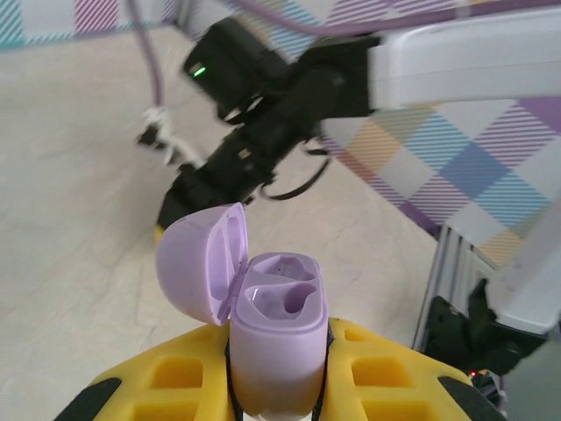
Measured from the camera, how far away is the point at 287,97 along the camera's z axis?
278mm

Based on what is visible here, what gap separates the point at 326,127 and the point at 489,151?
31.6 cm

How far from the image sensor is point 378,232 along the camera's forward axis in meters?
0.607

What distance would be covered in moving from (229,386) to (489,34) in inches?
10.43

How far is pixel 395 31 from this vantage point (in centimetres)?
24.6

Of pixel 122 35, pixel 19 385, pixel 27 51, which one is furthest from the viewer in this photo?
pixel 122 35

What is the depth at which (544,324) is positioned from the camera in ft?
1.197

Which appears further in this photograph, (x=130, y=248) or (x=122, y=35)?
(x=122, y=35)

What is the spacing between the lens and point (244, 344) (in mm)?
63

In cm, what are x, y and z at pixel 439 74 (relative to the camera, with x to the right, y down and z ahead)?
(11.8, -9.8, 24.6)

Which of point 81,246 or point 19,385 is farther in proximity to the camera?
point 81,246

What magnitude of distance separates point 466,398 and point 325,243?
1.576 feet

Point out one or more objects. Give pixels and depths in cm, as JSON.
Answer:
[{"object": "lilac charging case", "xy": [279, 326], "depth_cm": 6.2}]

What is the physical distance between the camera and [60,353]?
0.302 metres

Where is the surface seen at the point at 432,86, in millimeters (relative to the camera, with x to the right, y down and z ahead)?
(116, -92, 251)

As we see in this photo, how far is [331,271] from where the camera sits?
0.502 meters

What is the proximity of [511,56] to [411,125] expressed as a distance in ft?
1.490

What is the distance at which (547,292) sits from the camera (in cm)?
34.0
